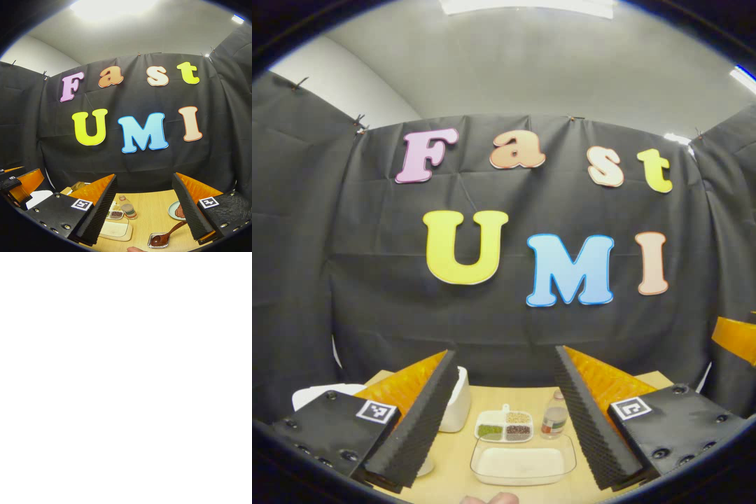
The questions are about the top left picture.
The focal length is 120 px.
pixel [236, 164] depth: 49.7 cm
true distance pixel [236, 164] to pixel [177, 107]: 74.2 cm
direct distance pixel [165, 141]–pixel [191, 132]: 21.4 cm
distance to pixel [133, 44] minus distance to pixel [79, 175]: 87.0 cm
sensor-to-pixel [177, 107] distance: 79.6 cm
camera depth of pixel [165, 141]: 77.5 cm
viewer distance to pixel [188, 109]: 77.1 cm
